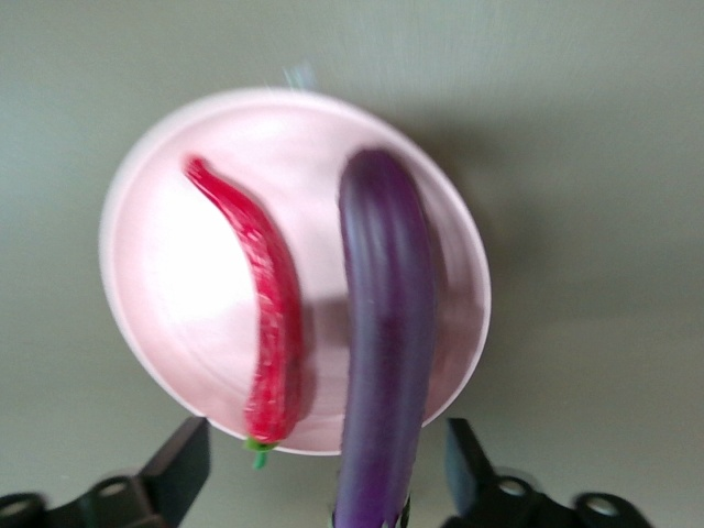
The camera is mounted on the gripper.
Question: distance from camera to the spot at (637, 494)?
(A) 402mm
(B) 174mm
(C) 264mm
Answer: (C) 264mm

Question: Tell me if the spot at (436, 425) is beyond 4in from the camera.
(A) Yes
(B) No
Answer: (A) Yes

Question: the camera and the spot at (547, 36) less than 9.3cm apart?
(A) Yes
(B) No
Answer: (B) No

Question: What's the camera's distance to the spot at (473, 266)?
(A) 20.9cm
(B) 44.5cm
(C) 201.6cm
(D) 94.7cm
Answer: (A) 20.9cm

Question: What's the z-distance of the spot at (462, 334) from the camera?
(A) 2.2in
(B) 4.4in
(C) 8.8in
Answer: (C) 8.8in

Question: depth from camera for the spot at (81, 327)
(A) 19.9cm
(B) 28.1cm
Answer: (B) 28.1cm

